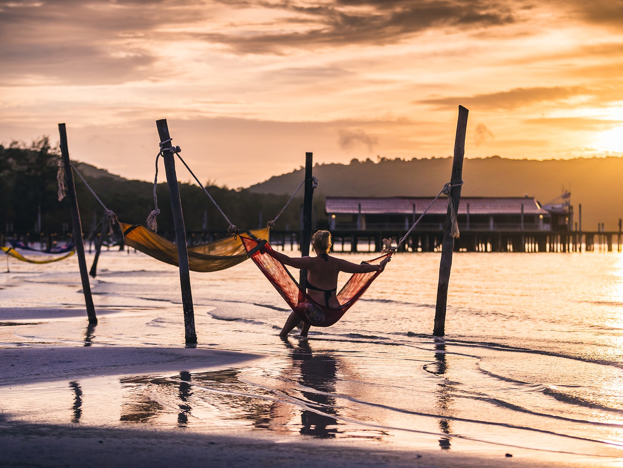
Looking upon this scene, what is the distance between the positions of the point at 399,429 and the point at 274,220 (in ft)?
16.4

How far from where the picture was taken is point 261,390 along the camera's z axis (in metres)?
6.09

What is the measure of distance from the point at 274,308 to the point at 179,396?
9.90 metres

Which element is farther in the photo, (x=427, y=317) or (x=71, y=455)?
(x=427, y=317)

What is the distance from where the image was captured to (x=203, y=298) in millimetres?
18923

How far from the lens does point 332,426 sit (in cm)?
488

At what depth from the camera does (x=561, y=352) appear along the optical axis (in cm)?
949

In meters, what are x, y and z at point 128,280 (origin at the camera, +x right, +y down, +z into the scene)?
(-6.78, 1.71, 27.00)

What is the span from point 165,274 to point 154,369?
25.9 metres

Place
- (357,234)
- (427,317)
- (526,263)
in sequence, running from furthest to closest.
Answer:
(357,234)
(526,263)
(427,317)

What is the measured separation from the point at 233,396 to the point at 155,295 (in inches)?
554

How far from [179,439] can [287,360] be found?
3398mm

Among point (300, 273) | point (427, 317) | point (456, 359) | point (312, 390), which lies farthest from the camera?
point (427, 317)

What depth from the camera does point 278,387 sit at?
6258 mm

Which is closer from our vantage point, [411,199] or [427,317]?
[427,317]

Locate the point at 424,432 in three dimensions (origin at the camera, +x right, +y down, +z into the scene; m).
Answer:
(0.75, 1.30, 4.82)

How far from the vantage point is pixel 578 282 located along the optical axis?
100ft

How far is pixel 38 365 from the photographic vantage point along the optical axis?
7.19 m

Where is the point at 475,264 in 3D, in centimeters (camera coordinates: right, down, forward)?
(1082, 200, 4805)

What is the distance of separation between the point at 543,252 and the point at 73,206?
71.7 metres

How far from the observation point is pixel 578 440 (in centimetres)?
476

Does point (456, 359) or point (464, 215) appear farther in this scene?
point (464, 215)

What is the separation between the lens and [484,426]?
5053 mm
